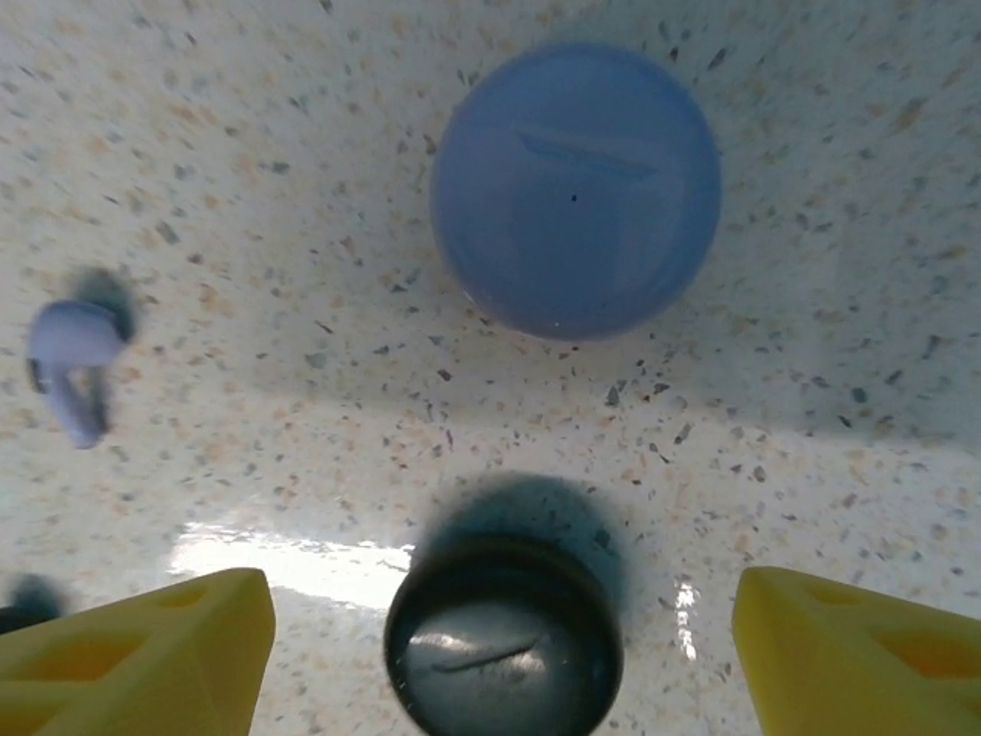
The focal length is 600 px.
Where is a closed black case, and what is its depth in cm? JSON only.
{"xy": [503, 644], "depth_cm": 11.6}
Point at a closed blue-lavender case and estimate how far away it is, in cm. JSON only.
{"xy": [575, 187], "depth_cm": 9.5}
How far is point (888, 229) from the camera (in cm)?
11.1
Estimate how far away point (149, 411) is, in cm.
13.3
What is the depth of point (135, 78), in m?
0.12
